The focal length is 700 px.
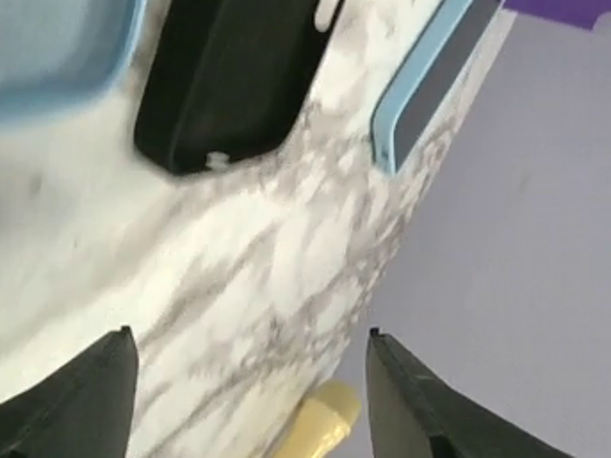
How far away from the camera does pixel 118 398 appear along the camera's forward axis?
0.130m

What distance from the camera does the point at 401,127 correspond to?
377 mm

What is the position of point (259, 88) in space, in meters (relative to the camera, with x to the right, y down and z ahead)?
(-0.014, -0.042, 0.213)

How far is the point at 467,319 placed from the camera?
0.686m

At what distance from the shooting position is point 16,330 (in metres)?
0.171

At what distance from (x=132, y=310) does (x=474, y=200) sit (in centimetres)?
50.0

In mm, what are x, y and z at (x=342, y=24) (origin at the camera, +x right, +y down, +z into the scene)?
(14, -76, 263)

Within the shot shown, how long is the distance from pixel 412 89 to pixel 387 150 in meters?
0.038

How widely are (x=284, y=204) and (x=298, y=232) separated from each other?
0.043 meters

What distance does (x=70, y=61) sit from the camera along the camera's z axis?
13.5cm

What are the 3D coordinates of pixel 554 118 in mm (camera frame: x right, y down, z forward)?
(224, -99, 640)

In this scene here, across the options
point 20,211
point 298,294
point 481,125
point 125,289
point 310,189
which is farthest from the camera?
point 481,125

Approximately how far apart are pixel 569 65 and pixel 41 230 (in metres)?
0.575

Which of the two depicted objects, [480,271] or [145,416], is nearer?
[145,416]

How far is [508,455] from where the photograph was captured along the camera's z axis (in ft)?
0.270

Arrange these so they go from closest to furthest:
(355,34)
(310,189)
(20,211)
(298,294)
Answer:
1. (20,211)
2. (355,34)
3. (310,189)
4. (298,294)

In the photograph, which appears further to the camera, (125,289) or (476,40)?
(476,40)

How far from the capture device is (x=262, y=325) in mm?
376

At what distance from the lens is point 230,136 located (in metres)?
0.212

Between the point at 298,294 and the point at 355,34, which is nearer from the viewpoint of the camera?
the point at 355,34

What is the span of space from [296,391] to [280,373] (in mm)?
101

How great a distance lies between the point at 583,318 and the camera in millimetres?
649

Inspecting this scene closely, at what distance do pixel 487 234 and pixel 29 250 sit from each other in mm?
564
